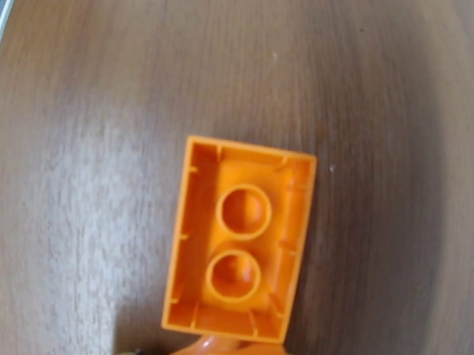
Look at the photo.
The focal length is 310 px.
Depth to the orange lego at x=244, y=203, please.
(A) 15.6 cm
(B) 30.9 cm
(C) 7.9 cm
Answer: C
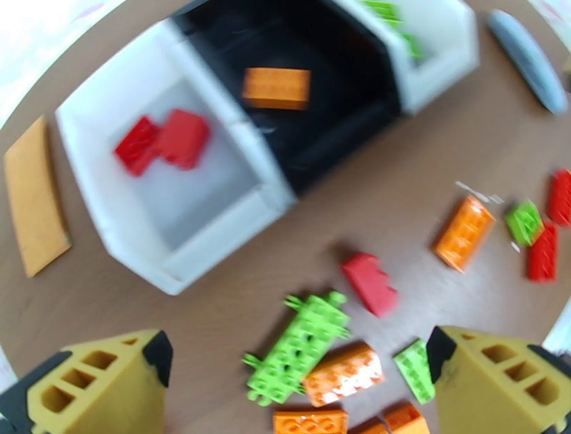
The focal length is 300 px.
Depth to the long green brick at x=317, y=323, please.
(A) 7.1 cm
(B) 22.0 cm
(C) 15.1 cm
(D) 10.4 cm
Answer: B
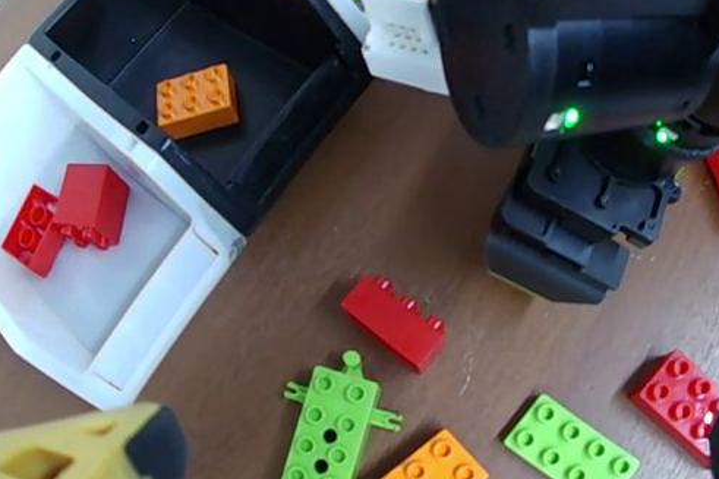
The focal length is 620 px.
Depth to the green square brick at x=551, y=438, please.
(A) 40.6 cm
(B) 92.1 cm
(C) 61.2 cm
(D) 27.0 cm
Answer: D
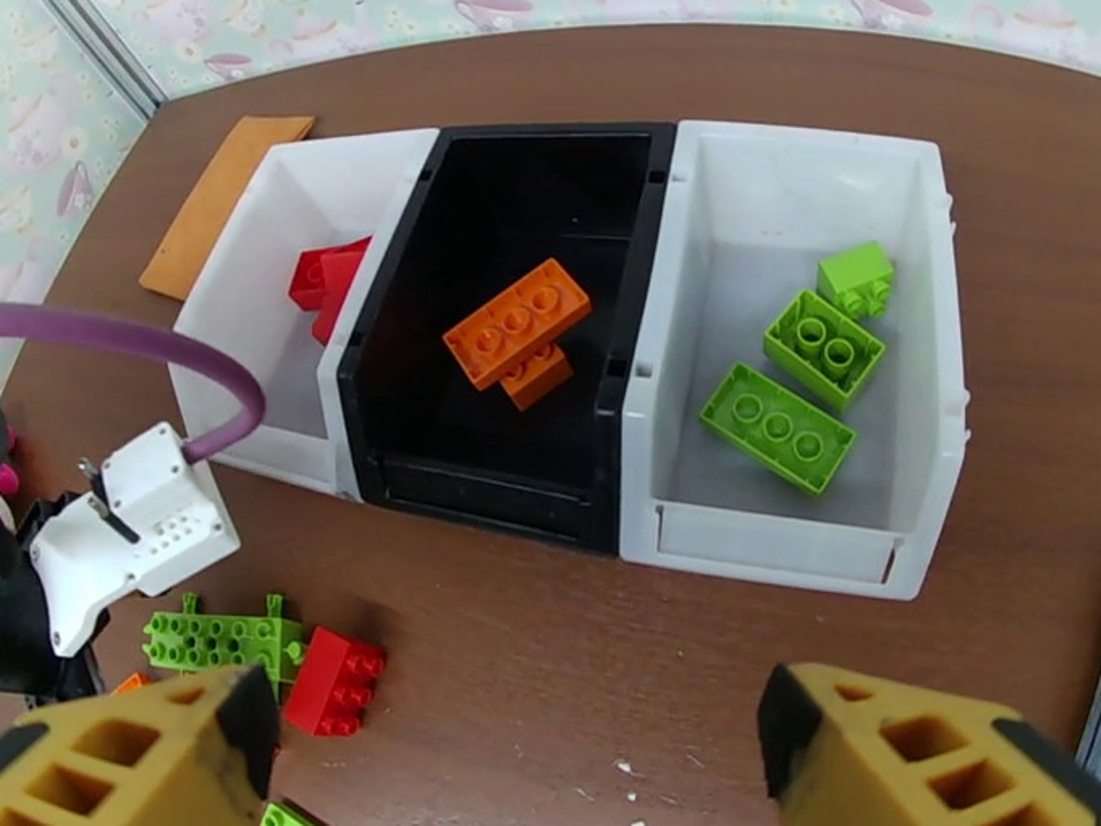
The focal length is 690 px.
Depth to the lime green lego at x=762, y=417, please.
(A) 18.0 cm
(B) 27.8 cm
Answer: B
